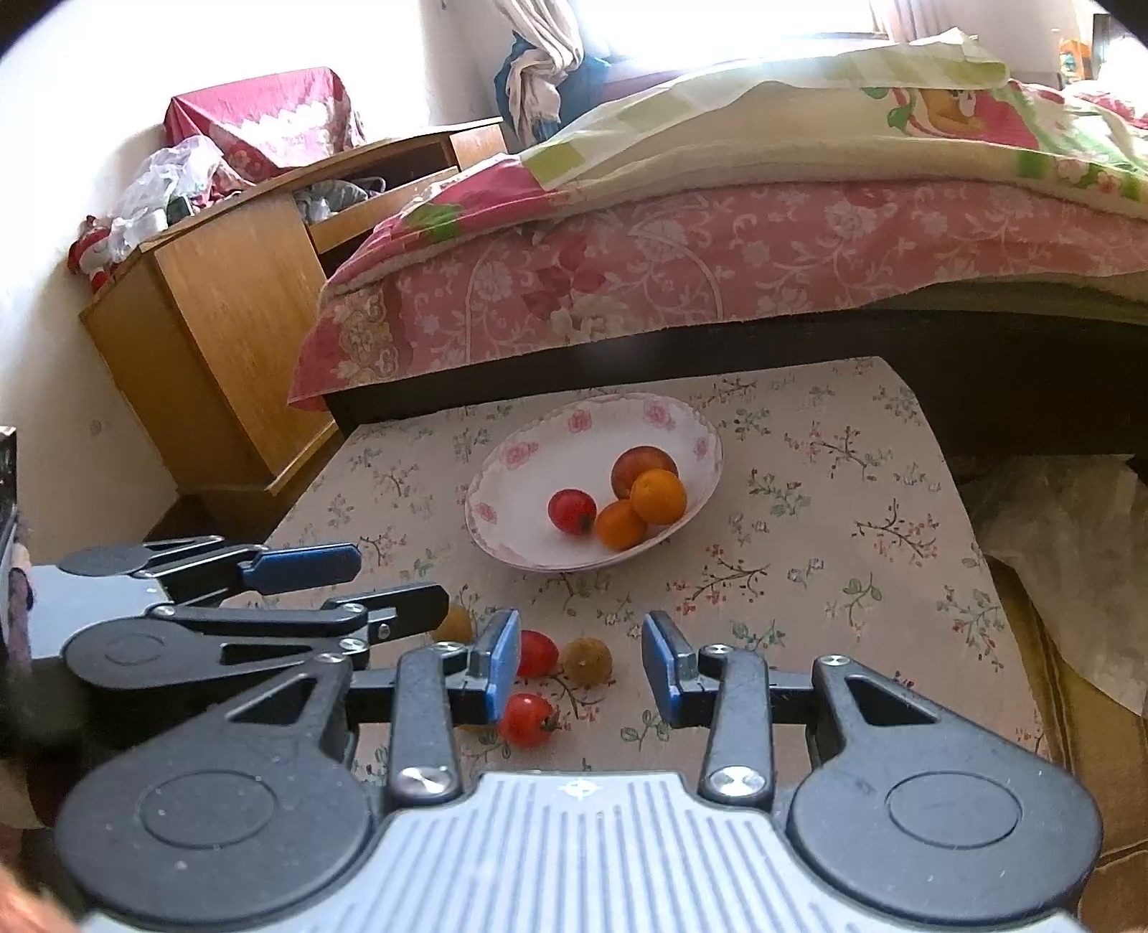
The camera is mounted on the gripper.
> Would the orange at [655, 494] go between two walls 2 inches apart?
Yep.
